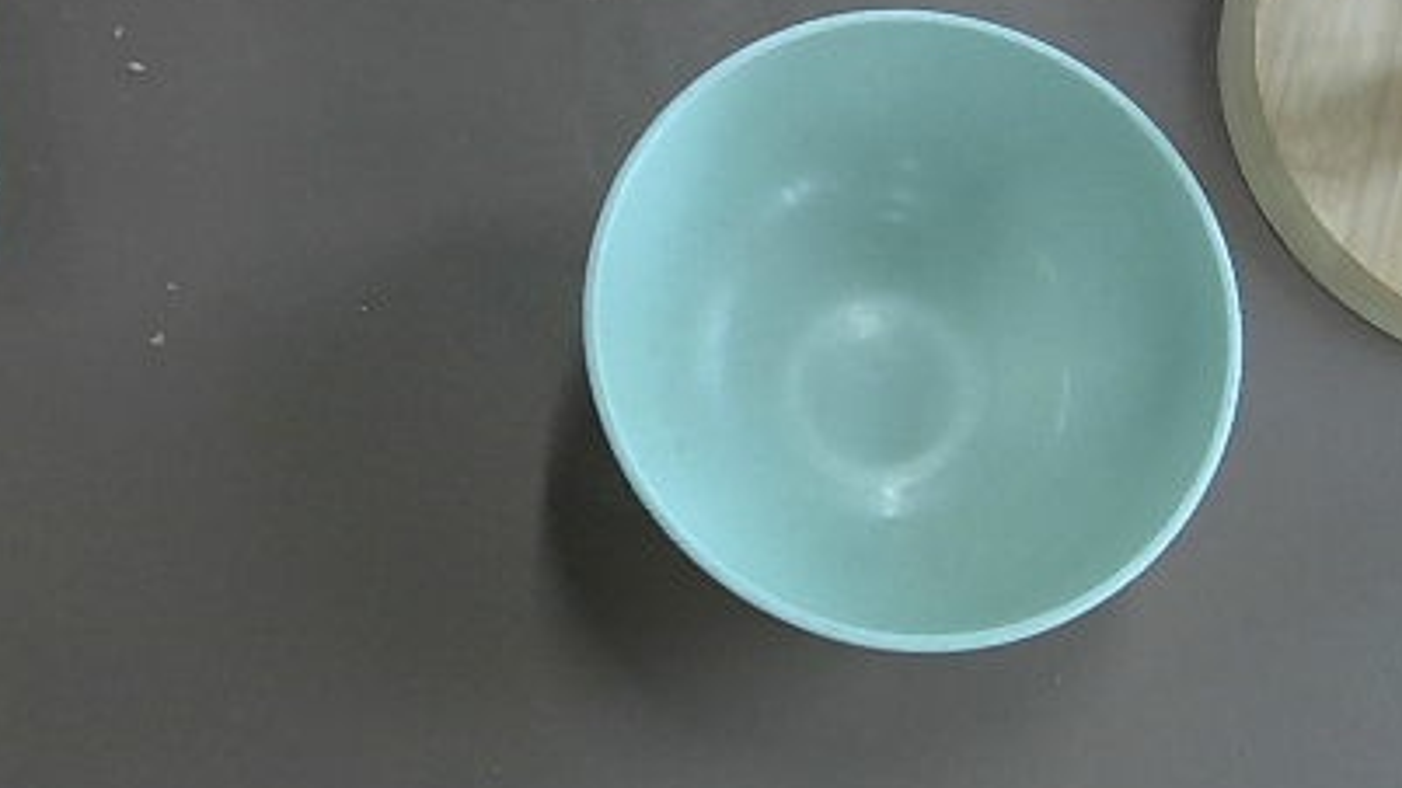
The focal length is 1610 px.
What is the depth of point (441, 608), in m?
0.359
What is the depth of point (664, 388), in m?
0.341
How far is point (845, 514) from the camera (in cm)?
35.7
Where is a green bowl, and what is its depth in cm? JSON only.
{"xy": [915, 322], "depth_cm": 37.1}
